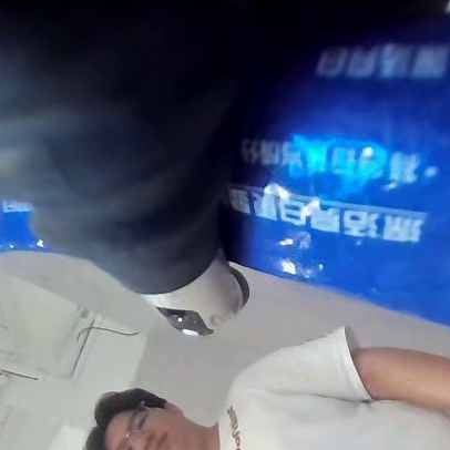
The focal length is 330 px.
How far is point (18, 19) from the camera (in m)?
0.039
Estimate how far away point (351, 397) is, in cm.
57.5
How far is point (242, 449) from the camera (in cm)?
60.2
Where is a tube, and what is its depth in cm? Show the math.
Position in the image: (406, 202)
Edges: (402, 28), (402, 310)
Size in pixels = 310 - 28 = 282 px
Actual size ≈ 5.6 cm
Depth = focal length * actual size / size in pixels = 330 * 5.6 / 282 = 6.6 cm
